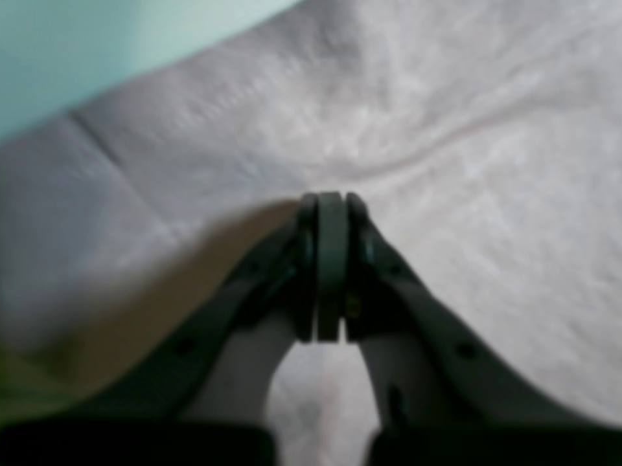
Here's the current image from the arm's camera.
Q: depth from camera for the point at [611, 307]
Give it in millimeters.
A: 149 mm.
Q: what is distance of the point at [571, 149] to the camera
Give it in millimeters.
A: 136 mm.
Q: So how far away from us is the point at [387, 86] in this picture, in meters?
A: 0.120 m.
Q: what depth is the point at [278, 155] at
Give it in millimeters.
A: 116 mm.
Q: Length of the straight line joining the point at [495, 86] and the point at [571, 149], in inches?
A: 1.7 in.
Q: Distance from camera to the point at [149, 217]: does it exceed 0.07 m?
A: Yep.
